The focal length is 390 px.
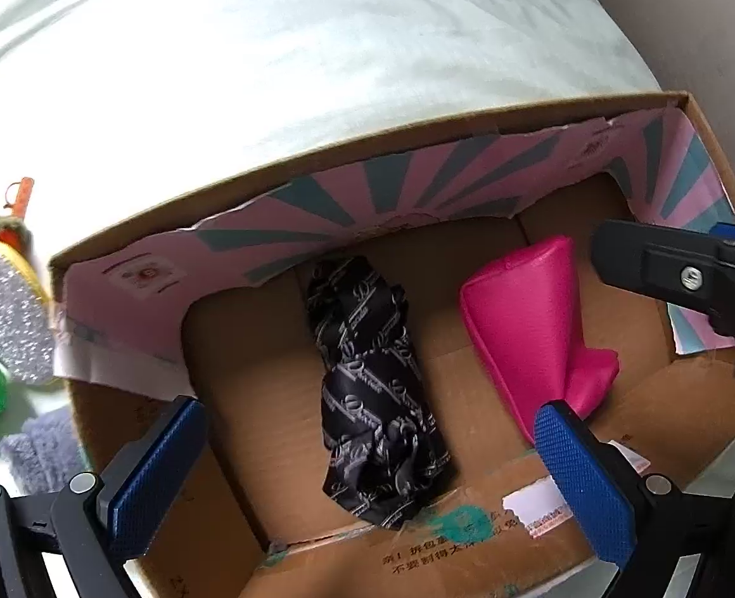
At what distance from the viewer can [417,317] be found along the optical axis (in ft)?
0.694

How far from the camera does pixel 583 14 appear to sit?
0.259 meters

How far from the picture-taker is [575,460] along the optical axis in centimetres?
8.0

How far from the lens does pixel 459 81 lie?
0.776 ft

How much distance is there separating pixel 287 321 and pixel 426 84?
0.182 meters

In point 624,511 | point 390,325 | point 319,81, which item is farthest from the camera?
point 319,81

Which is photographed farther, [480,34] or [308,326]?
[480,34]

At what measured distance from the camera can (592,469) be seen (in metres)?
0.072

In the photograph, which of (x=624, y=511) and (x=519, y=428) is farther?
(x=519, y=428)

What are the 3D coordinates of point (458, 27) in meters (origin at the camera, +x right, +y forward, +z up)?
(0.072, 0.246, 0.215)

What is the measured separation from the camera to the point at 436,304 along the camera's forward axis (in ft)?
0.699

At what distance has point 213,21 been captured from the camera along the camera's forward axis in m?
0.240

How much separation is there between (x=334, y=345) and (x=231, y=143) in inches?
5.78

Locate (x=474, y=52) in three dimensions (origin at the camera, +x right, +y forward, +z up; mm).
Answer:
(81, 243, 187)

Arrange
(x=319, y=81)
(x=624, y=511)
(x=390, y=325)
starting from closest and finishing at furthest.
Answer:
(x=624, y=511) → (x=390, y=325) → (x=319, y=81)

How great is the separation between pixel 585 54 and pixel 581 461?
13.27 inches

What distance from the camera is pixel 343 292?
0.627 ft

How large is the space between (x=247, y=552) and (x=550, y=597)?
197 millimetres

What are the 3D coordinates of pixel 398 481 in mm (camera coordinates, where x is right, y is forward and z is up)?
(15, 174, -89)

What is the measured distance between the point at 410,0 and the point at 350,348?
281mm

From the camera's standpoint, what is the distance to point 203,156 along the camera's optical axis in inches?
8.77

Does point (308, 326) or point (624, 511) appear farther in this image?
point (308, 326)

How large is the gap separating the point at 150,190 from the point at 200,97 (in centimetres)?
7.6
